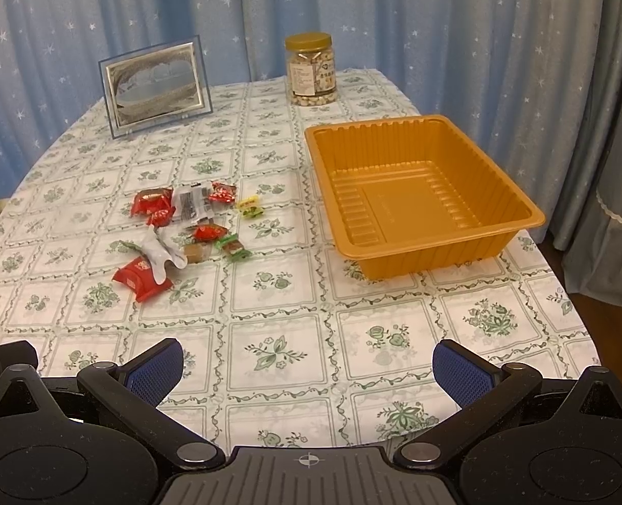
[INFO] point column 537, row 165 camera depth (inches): 49.2
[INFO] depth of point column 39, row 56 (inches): 31.0
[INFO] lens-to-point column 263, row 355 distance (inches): 13.1
